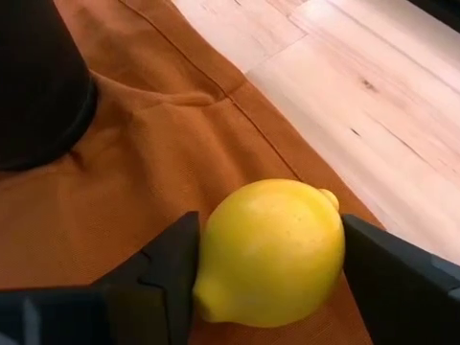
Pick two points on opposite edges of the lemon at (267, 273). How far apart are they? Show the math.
Real span ~ 4.5 cm
Endpoints: (262, 326), (278, 179)
Span in pixels = sqrt((278 - 262)**2 + (326 - 179)**2) = 148 px
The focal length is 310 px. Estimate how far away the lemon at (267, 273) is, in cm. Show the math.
Distance = focal length * real span / span in pixels = 310 * 4.5 / 148 = 9.4 cm
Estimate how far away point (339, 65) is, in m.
0.162
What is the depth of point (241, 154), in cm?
13.5
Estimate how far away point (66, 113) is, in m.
0.126
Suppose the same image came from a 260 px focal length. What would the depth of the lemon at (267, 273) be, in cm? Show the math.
Distance = focal length * real span / span in pixels = 260 * 4.5 / 148 = 7.9 cm
